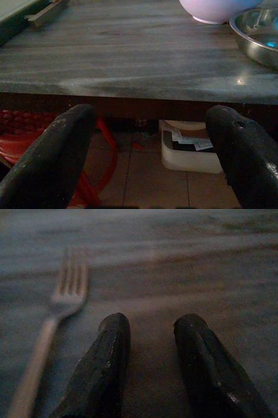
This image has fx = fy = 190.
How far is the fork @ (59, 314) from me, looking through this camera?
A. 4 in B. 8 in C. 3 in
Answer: A. 4 in
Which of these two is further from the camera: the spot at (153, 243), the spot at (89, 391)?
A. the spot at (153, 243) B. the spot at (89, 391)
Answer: A. the spot at (153, 243)
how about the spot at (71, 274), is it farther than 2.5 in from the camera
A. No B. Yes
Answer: B. Yes
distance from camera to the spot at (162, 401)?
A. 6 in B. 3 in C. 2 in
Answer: B. 3 in
